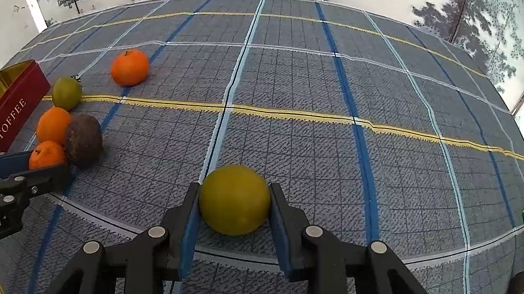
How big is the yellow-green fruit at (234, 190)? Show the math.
Physical size: about 3.5 cm
Opposite edges: (234, 164), (234, 236)
Size in the image = 236 - 164 = 72 px
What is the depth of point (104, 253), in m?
0.063
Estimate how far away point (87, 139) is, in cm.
13.0
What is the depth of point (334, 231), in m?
0.108
